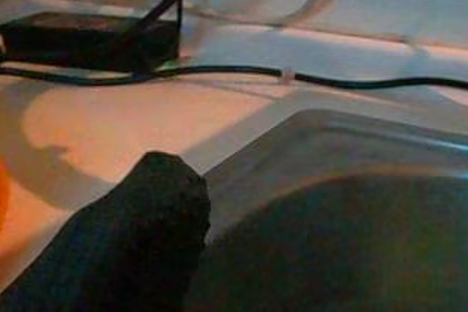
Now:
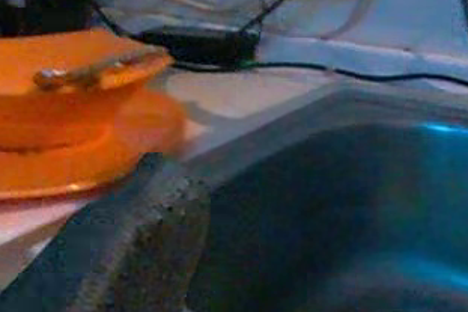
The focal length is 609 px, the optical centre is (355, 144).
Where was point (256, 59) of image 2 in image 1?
[177, 60]
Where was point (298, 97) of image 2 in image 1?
[238, 125]
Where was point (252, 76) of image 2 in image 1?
[168, 88]
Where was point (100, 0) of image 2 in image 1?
out of view
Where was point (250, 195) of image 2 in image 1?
out of view
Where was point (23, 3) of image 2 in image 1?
out of view
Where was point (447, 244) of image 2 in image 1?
out of view
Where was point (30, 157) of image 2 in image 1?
out of view
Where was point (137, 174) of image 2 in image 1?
on the gripper
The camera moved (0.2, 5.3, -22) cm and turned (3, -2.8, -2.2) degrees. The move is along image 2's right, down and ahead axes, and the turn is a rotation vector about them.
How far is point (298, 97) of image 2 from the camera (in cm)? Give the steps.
Same point in image 1: (238, 125)
Lens distortion: small
Corrected for the turn = (238, 125) rotated by (-3, 2.8, 2.2) degrees = (269, 153)
Disparity in y = 153 - 97 = 56 px
Pixels from centre = 153 - 144 = 9 px
Depth = (focal length * move down - pixels from centre * move ahead) / disparity = (609 * 5.3 - 9 * (-22)) / 56 = (3227.7 - (-198)) / 56 = 3425.7 / 56 = 61.2 cm
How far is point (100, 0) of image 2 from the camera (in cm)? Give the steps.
Same point in image 1: out of view, so can't triangulate
Depth ≈ 81.5 cm
